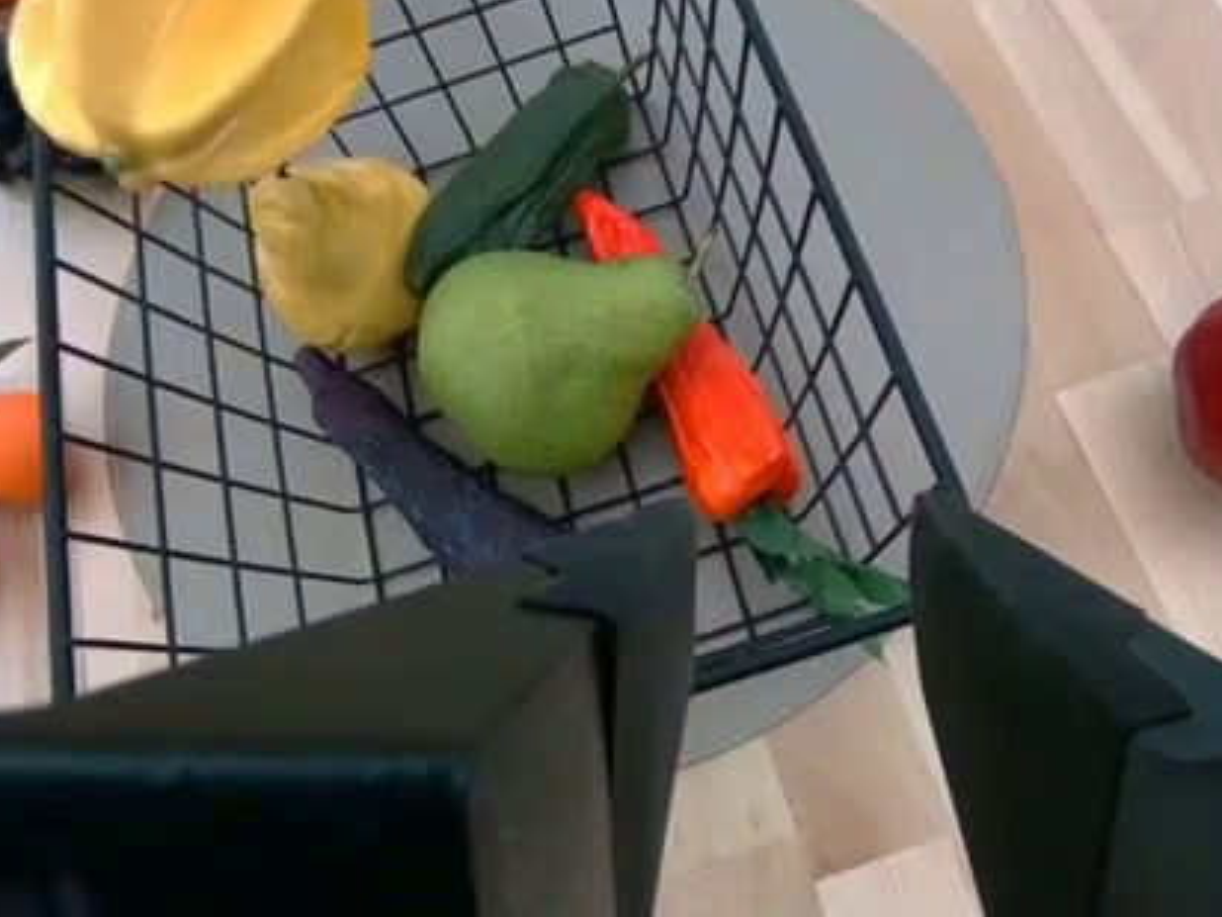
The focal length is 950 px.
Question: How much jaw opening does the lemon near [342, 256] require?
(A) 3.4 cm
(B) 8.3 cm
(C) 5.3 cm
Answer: (C) 5.3 cm

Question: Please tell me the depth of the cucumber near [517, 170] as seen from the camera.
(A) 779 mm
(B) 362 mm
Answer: (B) 362 mm

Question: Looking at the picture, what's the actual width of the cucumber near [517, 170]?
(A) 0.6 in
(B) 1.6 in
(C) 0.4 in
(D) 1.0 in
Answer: (B) 1.6 in

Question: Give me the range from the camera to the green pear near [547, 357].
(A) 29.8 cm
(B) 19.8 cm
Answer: (A) 29.8 cm

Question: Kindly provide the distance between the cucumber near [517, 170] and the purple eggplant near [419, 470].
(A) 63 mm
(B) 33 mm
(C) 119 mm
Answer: (C) 119 mm

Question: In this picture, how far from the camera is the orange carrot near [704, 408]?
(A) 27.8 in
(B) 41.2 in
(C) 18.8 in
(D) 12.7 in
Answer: (D) 12.7 in

